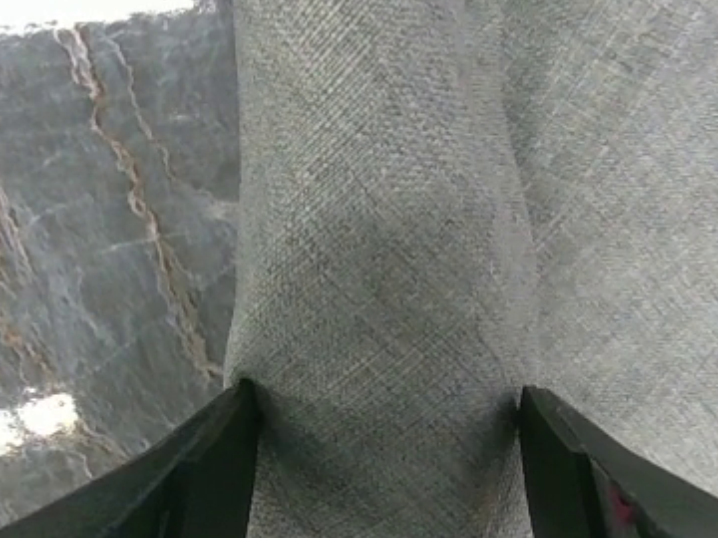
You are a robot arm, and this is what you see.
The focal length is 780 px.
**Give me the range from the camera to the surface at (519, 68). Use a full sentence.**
From the viewpoint of this photo, the surface at (519, 68) is 16.2 centimeters away.

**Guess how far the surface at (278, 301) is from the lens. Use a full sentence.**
The surface at (278, 301) is at a depth of 13.9 centimeters.

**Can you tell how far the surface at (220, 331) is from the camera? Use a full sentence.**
The surface at (220, 331) lies at roughly 15.7 centimeters from the camera.

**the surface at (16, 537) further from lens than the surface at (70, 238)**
No

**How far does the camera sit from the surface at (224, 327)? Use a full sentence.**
Seen from the camera, the surface at (224, 327) lies at a depth of 15.7 centimeters.

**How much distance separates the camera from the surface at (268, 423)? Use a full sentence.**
The camera sees the surface at (268, 423) at a depth of 14.3 centimeters.

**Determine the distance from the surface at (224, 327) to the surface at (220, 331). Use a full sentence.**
The vector from the surface at (224, 327) to the surface at (220, 331) has a length of 0.1 centimeters.

